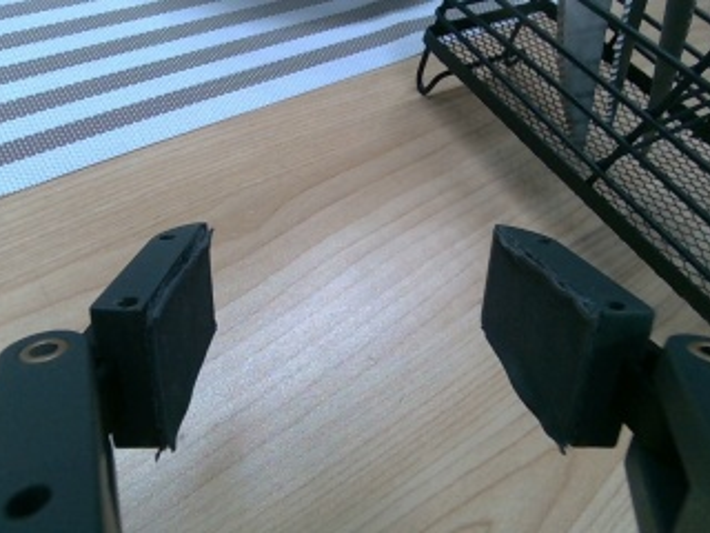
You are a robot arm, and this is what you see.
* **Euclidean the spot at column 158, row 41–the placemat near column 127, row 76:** 3 cm.
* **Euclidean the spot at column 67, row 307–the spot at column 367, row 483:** 11 cm.
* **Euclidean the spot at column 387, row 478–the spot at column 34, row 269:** 13 cm.
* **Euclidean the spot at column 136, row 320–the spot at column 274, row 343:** 9 cm.
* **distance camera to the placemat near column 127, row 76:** 21 cm.
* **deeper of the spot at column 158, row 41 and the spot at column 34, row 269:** The spot at column 158, row 41.
